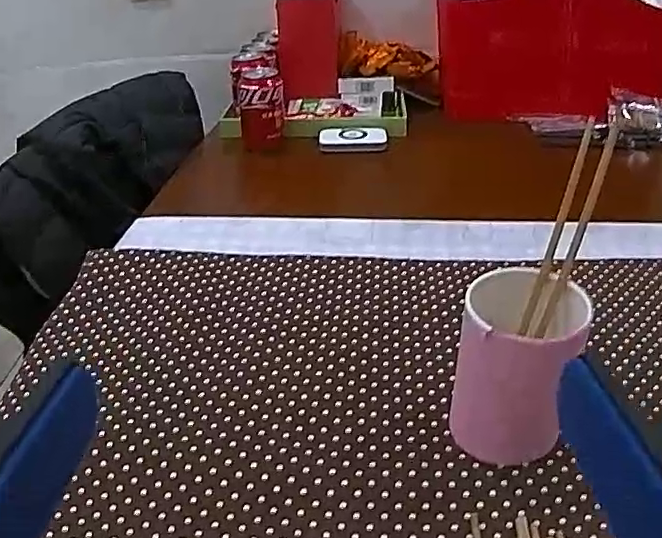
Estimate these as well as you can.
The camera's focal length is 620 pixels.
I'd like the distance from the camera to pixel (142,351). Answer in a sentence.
Pixel (142,351) lies at roughly 495 mm from the camera.
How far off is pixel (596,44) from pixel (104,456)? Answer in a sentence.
From pixel (104,456) to pixel (596,44) it is 904 mm.
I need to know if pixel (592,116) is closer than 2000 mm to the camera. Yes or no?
yes
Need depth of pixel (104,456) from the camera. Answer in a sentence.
The depth at pixel (104,456) is 398 mm.
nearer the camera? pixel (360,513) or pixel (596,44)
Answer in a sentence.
Between pixel (360,513) and pixel (596,44), the one that comes first in depth is pixel (360,513).
